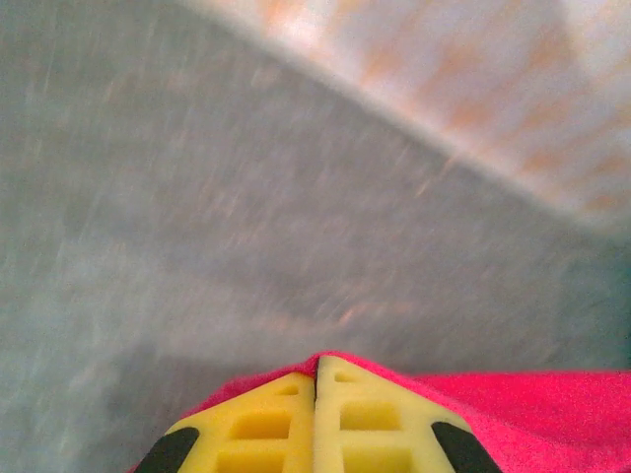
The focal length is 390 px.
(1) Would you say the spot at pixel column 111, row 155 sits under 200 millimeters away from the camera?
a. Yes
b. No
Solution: b. No
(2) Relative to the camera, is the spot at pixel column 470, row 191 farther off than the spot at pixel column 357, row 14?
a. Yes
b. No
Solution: a. Yes
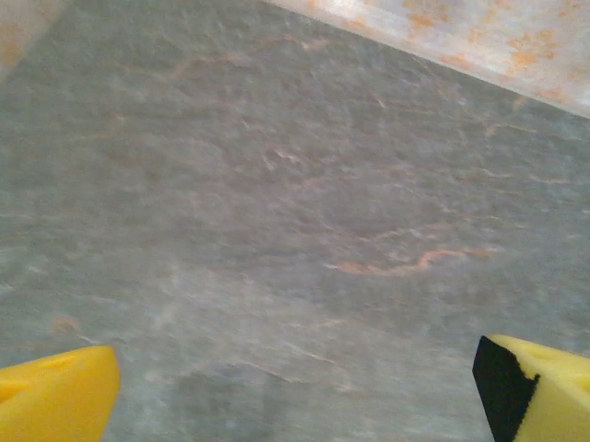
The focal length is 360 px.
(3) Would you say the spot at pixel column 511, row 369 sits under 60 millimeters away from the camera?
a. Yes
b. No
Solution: b. No
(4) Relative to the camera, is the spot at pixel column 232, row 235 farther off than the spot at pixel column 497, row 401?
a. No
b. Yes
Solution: b. Yes
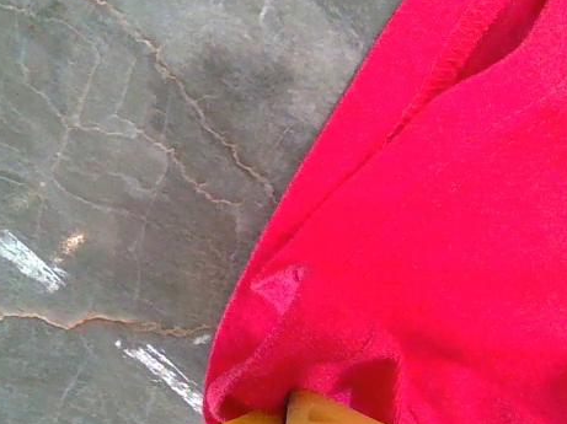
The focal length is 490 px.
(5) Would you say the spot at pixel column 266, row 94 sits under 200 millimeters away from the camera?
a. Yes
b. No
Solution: a. Yes
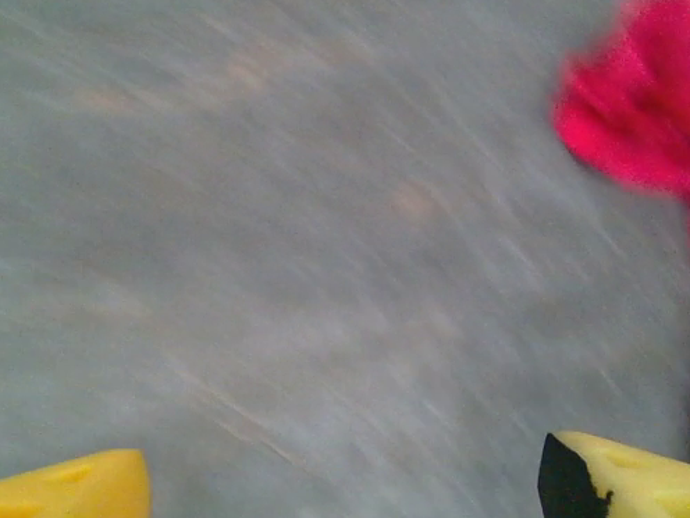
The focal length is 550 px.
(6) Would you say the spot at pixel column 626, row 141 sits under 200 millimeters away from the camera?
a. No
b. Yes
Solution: a. No
